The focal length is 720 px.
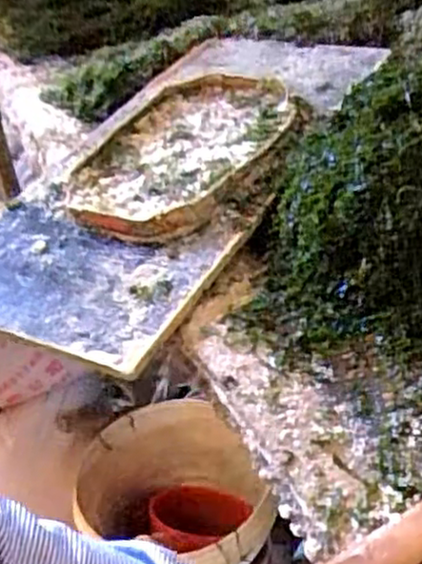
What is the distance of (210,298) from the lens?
80.3 cm

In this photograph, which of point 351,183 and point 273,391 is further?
point 351,183

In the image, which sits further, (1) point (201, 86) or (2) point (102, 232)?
(1) point (201, 86)

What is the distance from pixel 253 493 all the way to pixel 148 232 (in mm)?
587

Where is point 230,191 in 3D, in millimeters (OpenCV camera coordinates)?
(24, -111, 909)

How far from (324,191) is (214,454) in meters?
0.601

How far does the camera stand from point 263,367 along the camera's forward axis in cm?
70.4

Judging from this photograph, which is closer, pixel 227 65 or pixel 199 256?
pixel 199 256

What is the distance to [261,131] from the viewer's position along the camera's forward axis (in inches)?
39.65

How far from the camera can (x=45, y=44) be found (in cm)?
157.9

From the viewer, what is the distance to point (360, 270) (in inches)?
29.67

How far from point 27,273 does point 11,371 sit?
239mm

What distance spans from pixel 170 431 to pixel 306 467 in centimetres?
64.3

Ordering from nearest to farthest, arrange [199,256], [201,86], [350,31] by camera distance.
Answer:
1. [199,256]
2. [201,86]
3. [350,31]

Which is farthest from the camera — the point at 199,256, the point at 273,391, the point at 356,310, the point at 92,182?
the point at 92,182

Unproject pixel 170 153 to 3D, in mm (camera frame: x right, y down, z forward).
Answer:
(-55, -172, 994)

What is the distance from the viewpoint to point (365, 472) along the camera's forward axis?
59.8cm

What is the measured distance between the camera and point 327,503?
57.0cm

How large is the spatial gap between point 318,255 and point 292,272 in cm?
3.7

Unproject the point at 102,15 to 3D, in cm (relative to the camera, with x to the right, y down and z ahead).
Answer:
(-21.9, -53.5, 151.6)

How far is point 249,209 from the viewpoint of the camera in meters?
0.889

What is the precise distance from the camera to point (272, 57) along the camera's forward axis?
120.1 centimetres

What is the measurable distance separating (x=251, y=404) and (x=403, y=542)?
8.25 inches
